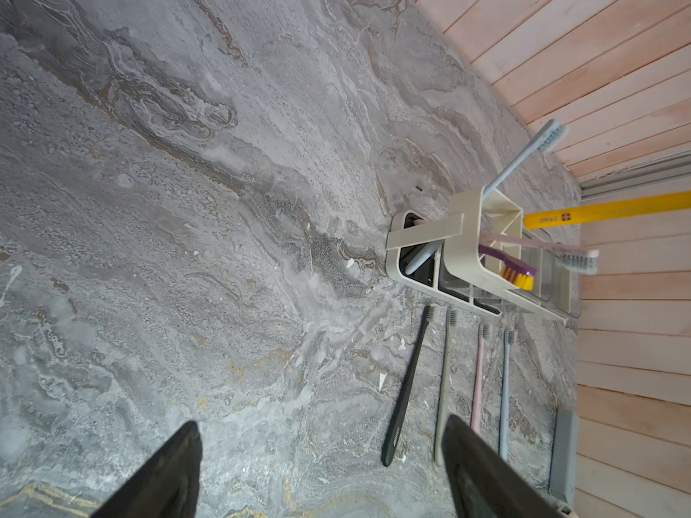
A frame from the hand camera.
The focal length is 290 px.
The camera is separated from the cream toothbrush holder near [422, 231] by 306 mm.
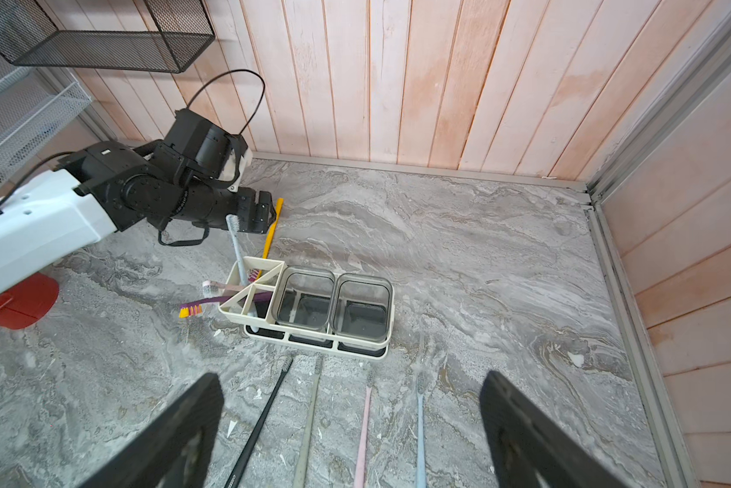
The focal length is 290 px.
The camera is separated from the black toothbrush near [264, 413] by 416 mm.
